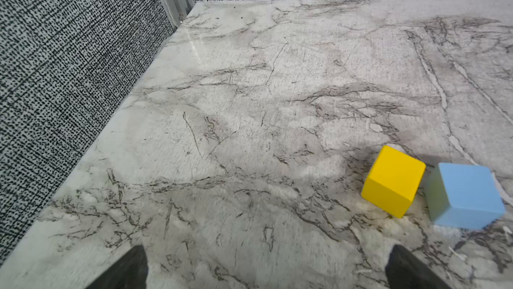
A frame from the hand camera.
jaw tips to the yellow cube at 393,180 forward along the approach axis (centimetres) = 6
fingertip-to-yellow cube at 393,180 lateral offset (centimetres) = 9 right
